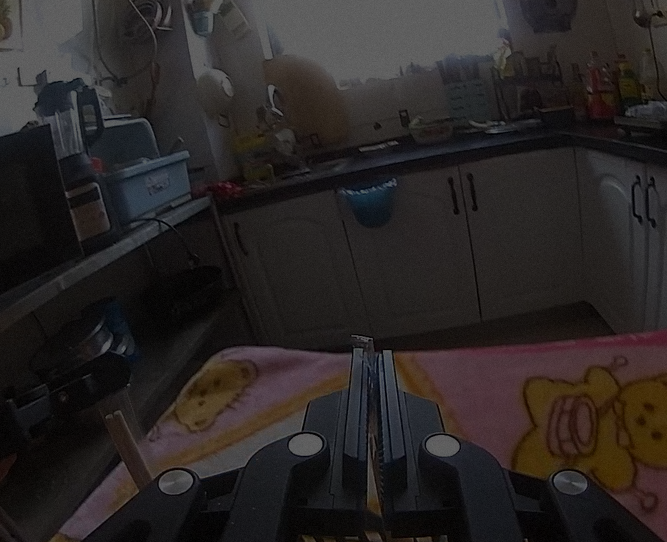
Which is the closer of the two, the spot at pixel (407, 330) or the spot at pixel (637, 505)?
spot at pixel (637, 505)

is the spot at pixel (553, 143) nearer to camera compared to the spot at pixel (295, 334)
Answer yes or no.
yes

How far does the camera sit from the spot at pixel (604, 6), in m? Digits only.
1.33

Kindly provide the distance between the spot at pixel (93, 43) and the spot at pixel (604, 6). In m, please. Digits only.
2.24

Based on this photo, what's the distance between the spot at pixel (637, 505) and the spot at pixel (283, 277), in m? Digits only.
1.36

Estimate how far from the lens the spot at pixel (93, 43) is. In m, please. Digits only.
1.24

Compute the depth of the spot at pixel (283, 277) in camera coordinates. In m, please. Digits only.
1.51

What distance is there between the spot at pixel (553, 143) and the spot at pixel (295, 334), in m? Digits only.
1.17

